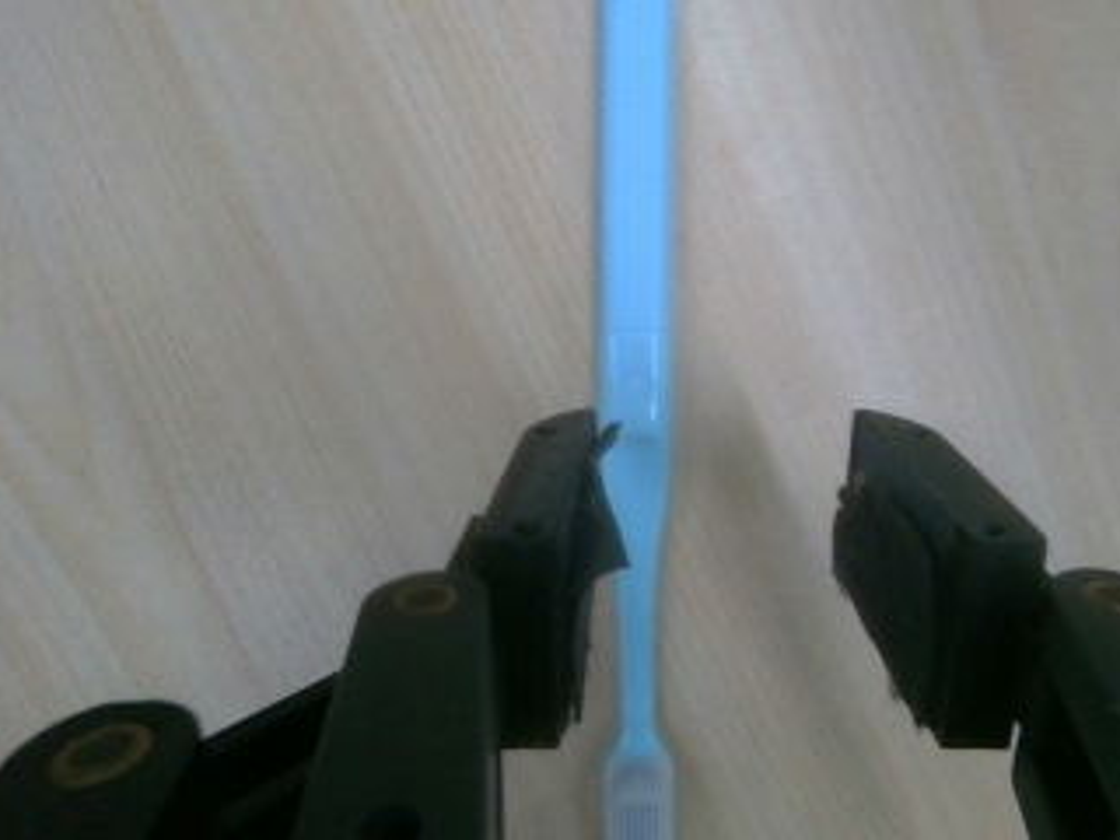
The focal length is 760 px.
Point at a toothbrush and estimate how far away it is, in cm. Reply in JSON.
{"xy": [635, 236], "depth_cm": 12.7}
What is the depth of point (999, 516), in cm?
7.3
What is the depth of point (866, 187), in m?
0.131
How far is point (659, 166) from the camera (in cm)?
12.6
